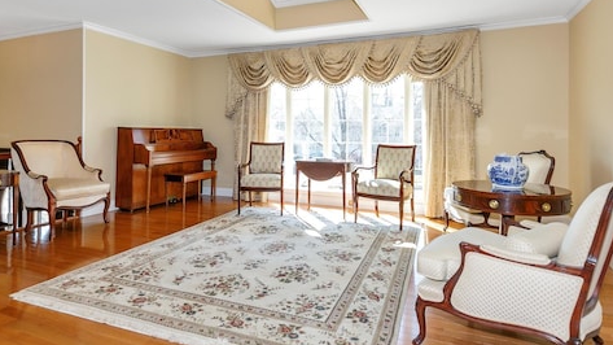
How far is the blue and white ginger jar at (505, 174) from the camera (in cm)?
257.6
